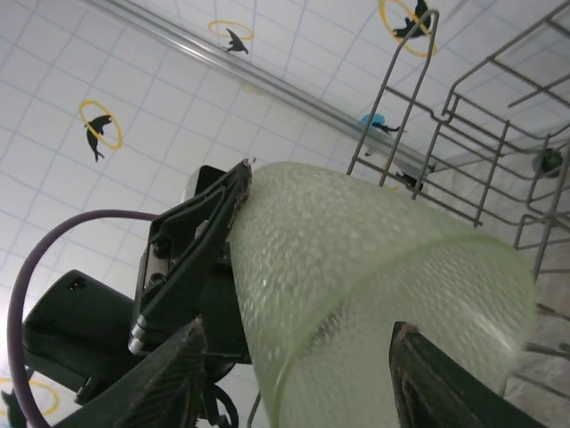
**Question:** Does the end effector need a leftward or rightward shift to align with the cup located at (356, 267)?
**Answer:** Right.

